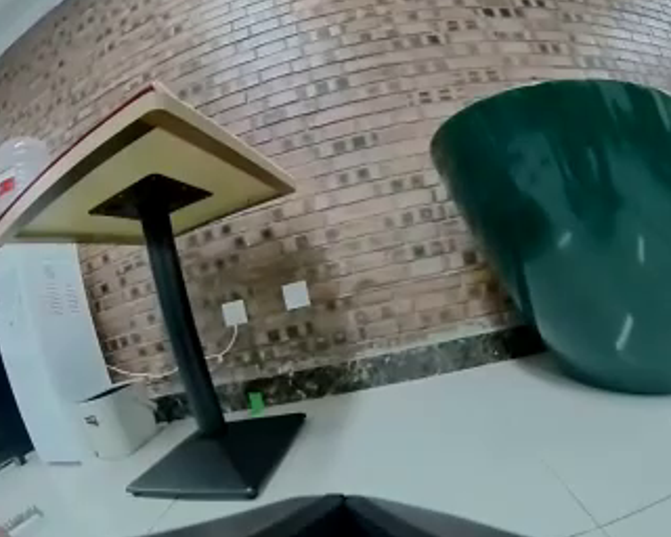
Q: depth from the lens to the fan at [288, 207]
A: I don't see any fan in this image.
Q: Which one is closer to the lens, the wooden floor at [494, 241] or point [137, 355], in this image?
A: I can't answer that: there isn't a wooden floor in the photo.
